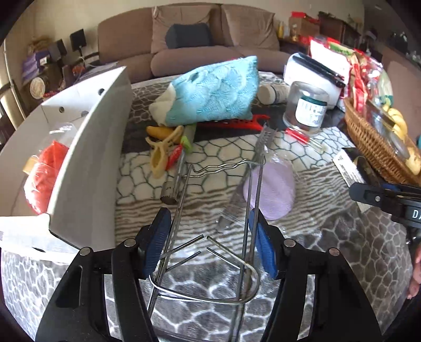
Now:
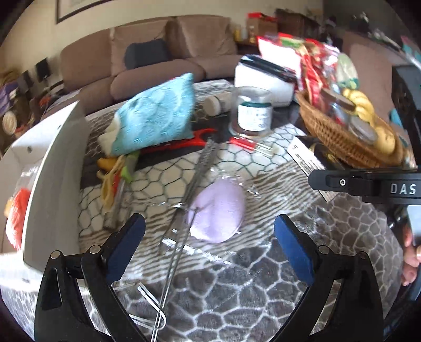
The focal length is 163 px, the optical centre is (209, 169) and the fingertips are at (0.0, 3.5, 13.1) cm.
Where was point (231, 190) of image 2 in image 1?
[288, 177]
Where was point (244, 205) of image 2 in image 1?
[299, 193]
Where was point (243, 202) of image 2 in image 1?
[298, 190]
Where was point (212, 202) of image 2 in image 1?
[271, 185]
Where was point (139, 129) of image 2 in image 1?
[203, 101]
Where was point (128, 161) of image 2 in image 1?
[188, 132]
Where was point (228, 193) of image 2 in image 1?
[285, 179]
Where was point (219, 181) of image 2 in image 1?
[277, 166]
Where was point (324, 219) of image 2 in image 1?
[362, 220]
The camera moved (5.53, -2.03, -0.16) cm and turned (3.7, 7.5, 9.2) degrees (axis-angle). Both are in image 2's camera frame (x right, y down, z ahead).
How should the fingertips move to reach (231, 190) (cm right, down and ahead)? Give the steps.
In image 1: (288, 177)
Lens distortion: too large to triangulate
Depth by eye ≈ 20.1 cm
Right of the camera = (x − centre x) × depth ÷ focal length = (231 − 209) × 20.1 ÷ 163 = 2.7 cm
Down from the camera = (y − centre y) × depth ÷ focal length = (190 − 169) × 20.1 ÷ 163 = 2.6 cm
Offset = (right, down, depth) − fingertips = (2.7, 2.6, 20.1) − (0.0, 3.5, 13.1) = (2.7, -0.9, 7.0) cm
Would closing now pinch that exact spot? no
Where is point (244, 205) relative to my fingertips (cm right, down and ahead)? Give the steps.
In image 1: (299, 193)
Lens distortion: too large to triangulate
Depth by eye ≈ 19.4 cm
Right of the camera ≈ 4.3 cm
Down from the camera ≈ 4.4 cm
Offset = (right, down, depth) − fingertips = (4.3, 4.4, 19.4) − (0.0, 3.5, 13.1) = (4.3, 0.9, 6.3) cm
Would closing now pinch that exact spot? no
